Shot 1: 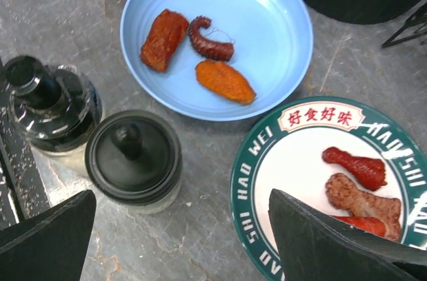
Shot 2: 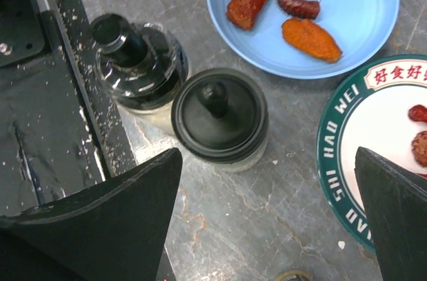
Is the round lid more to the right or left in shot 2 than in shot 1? right
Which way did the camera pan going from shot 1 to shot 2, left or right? left
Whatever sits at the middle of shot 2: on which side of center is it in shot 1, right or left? left
